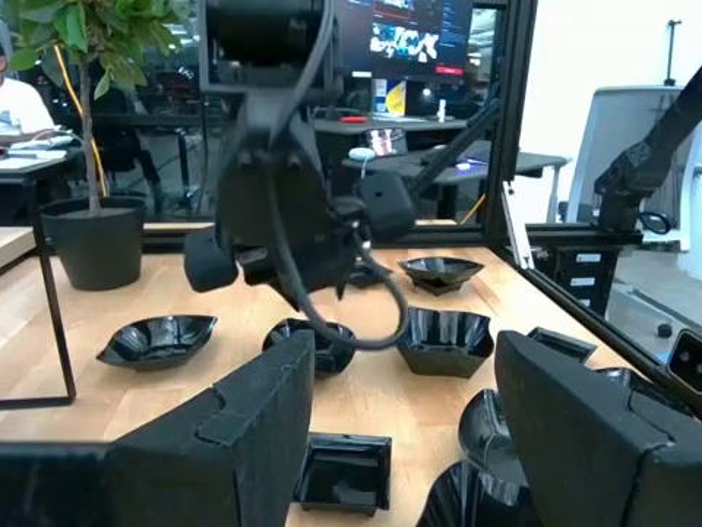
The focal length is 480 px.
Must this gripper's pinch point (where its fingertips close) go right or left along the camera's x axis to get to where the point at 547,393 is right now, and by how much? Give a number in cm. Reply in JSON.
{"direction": "right", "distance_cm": 2.0}

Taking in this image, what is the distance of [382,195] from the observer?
1.336 ft

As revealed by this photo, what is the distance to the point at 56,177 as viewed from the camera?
186.5 centimetres

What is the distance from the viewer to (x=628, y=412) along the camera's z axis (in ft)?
0.216

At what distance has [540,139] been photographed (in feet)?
8.392

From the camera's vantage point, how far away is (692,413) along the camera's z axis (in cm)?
38.4

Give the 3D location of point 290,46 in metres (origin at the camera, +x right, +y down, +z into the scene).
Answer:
(-0.037, -0.134, 0.294)

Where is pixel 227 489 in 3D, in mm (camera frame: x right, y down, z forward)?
(-15, 27, 56)

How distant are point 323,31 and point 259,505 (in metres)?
0.274

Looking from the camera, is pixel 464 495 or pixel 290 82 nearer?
pixel 464 495

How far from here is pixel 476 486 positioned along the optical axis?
24.1cm

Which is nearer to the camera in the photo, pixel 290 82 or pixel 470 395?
pixel 290 82

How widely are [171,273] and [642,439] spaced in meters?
0.681

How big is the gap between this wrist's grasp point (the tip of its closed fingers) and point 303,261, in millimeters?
212

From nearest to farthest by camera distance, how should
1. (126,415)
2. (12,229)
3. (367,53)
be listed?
1. (126,415)
2. (12,229)
3. (367,53)

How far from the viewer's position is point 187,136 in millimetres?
3168

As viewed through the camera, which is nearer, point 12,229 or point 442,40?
point 12,229

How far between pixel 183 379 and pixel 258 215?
21.8cm

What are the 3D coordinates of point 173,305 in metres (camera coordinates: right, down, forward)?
(-0.213, 0.050, 0.574)

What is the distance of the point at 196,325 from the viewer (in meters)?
0.468

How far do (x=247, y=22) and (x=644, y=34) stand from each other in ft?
9.298

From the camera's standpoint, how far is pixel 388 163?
4.410 feet

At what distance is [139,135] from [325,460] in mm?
3202

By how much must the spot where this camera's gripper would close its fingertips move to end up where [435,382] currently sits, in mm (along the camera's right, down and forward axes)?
(63, 88, 320)

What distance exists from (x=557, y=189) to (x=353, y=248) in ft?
7.560

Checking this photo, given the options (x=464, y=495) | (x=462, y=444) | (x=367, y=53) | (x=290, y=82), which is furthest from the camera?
(x=367, y=53)

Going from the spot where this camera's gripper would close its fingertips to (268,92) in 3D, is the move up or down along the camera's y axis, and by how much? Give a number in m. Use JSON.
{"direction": "up", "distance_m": 0.119}
